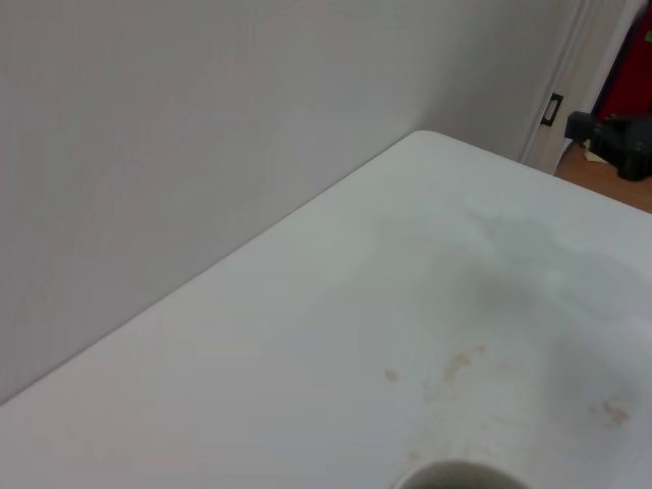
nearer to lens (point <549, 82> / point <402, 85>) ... point <402, 85>
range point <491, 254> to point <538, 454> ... 21.7 cm
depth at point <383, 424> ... 39.6 cm
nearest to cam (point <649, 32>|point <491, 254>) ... point <491, 254>
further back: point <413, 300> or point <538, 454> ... point <413, 300>
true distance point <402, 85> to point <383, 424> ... 40.1 cm
